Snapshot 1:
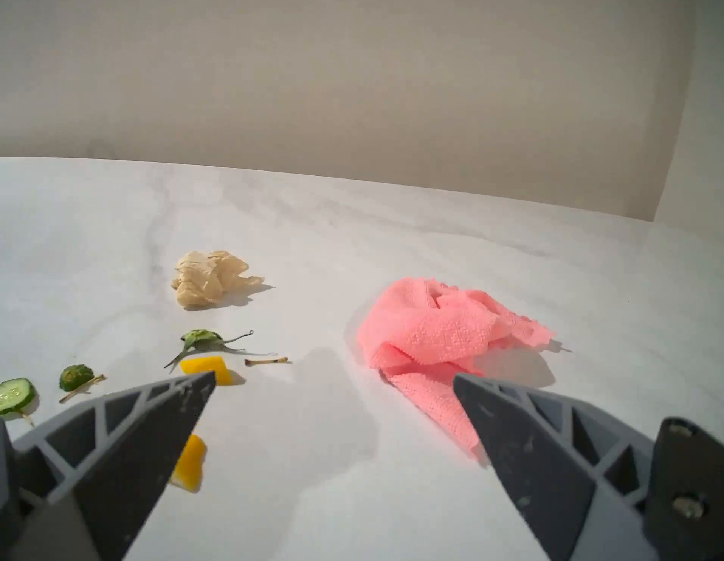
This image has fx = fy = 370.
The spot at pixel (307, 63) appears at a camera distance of 866 mm.
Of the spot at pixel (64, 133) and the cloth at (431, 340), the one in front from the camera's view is the cloth at (431, 340).
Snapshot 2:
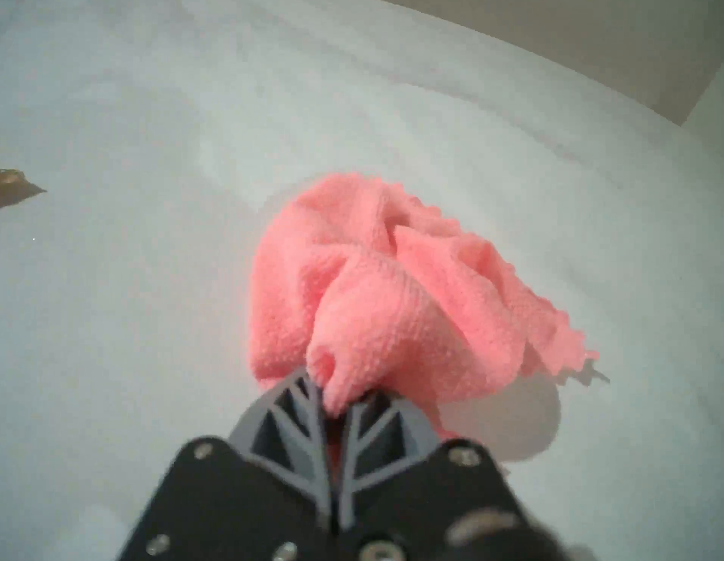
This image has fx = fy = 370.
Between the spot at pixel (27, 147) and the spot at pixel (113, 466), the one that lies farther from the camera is the spot at pixel (27, 147).
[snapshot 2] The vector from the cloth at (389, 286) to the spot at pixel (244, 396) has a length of 57 mm.
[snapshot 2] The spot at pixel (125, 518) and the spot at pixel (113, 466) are 14 mm apart.
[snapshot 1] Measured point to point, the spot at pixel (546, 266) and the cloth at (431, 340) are 291 mm apart.
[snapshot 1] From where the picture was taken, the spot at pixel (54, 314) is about 248 mm away.
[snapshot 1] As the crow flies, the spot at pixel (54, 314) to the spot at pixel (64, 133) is 1057 mm.
